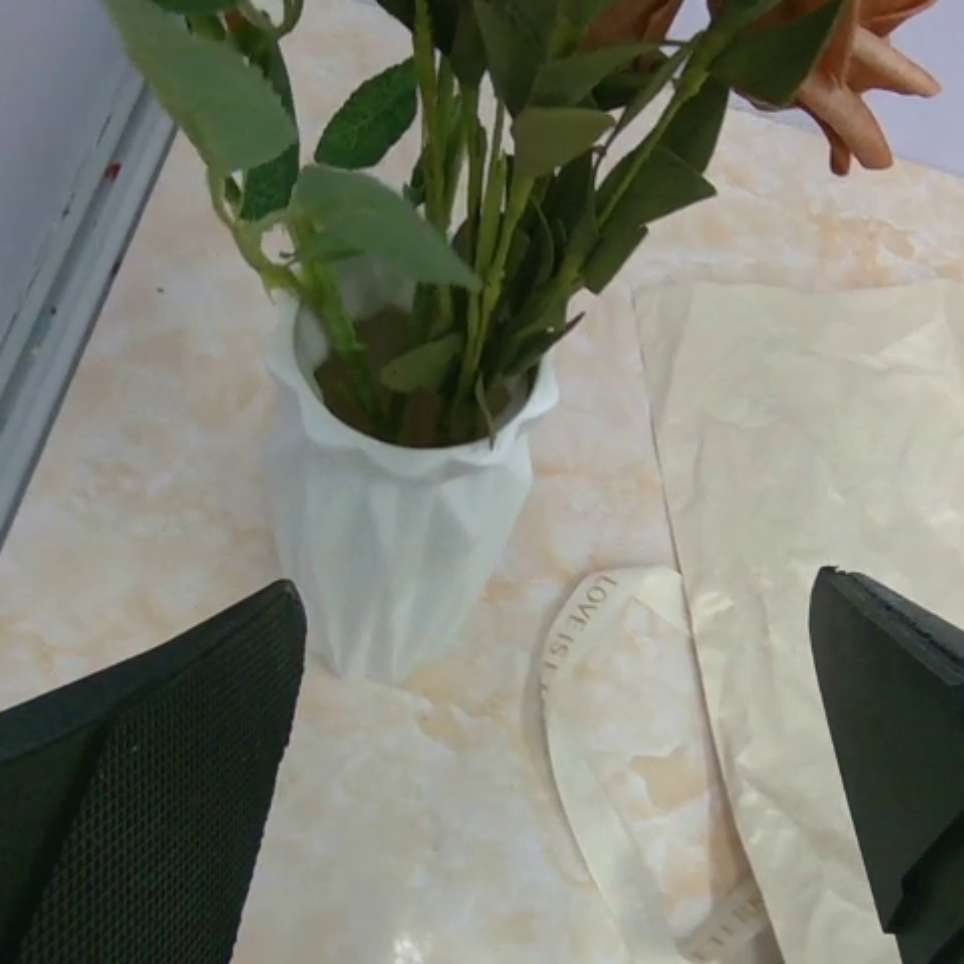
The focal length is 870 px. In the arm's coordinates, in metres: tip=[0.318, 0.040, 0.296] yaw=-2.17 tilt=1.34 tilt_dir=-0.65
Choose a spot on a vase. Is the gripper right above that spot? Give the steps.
Vase: pixel (392, 517)
Where the gripper would land: (435, 794)
Offset right in the picture: about -0.031 m
Offset up in the picture: about 0.042 m
Picture right, in the arm's axes = (cos(yaw), sin(yaw)) = (cos(-2.17), sin(-2.17)) = (-0.564, -0.826)
Picture up, in the arm's axes = (-sin(yaw), cos(yaw)) = (0.826, -0.564)
Move = offset right * picture right + offset up * picture up = -0.031 * (-0.564, -0.826) + 0.042 * (0.826, -0.564) = (0.052, 0.002) m
Goal = tip + move = (0.318, 0.040) + (0.052, 0.002) = (0.370, 0.042) m
Length of the move = sqrt(0.052^2 + 0.002^2) = 0.052 m
Lined up (within 0.02 m)? 0.052 >= 0.02, so no
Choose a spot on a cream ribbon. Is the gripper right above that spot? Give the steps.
Cream ribbon: pixel (593, 613)
Where the gripper would land: (435, 794)
Offset right in the picture: about 0.073 m
Offset up in the picture: about 0.087 m
Picture right, in the arm's axes = (cos(yaw), sin(yaw)) = (cos(-2.17), sin(-2.17)) = (-0.564, -0.826)
Picture up, in the arm's axes = (-sin(yaw), cos(yaw)) = (0.826, -0.564)
Move = offset right * picture right + offset up * picture up = 0.073 * (-0.564, -0.826) + 0.087 * (0.826, -0.564) = (0.031, -0.109) m
Goal = tip + move = (0.318, 0.040) + (0.031, -0.109) = (0.349, -0.069) m
Length of the move = sqrt(0.031^2 + (-0.109)^2) = 0.113 m
Lined up (within 0.02 m)? 0.113 >= 0.02, so no
